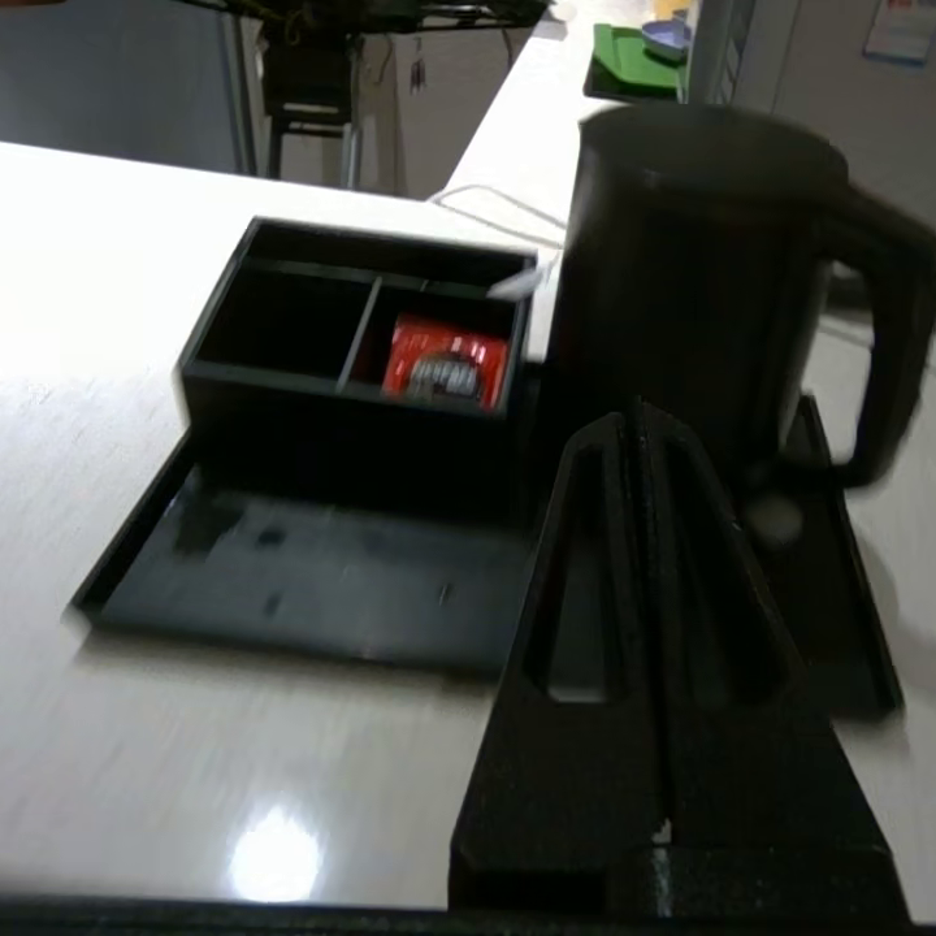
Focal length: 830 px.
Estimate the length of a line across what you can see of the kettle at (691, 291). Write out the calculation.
Actual span ≈ 15.8 cm
Edges: (560, 271), (932, 328)
Span in the image = √((932 - 560)² + (328 - 271)²) = 376 px
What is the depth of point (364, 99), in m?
1.456
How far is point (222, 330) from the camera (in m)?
0.426
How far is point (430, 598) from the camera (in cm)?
37.5
